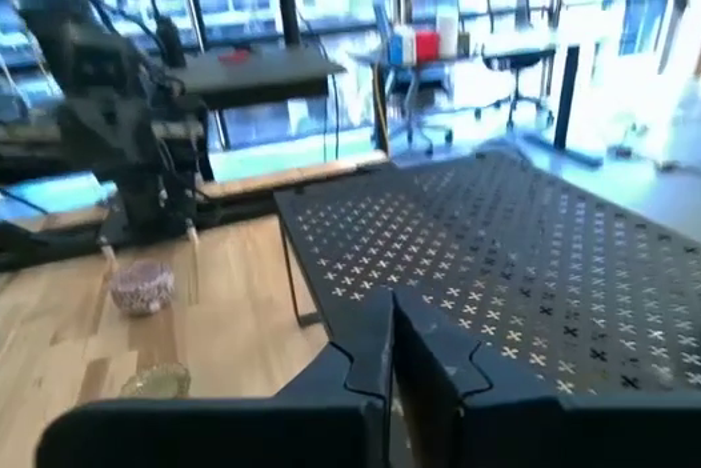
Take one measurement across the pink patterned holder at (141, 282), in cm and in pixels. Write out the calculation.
Actual size ~ 5.5 cm
Opposite edges: (132, 265), (155, 310)
Apparent size = sqrt((155 - 132)**2 + (310 - 265)**2) = 51 px
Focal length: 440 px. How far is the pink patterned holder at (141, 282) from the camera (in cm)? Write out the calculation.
Distance from the camera = focal length * actual size / apparent size = 440 * 5.5 / 51 = 47.5 cm
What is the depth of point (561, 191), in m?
0.316
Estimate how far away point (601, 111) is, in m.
3.637
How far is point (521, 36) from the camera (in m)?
2.688
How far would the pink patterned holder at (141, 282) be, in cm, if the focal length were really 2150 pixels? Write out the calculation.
Distance from the camera = focal length * actual size / apparent size = 2150 * 5.5 / 51 = 231.9 cm
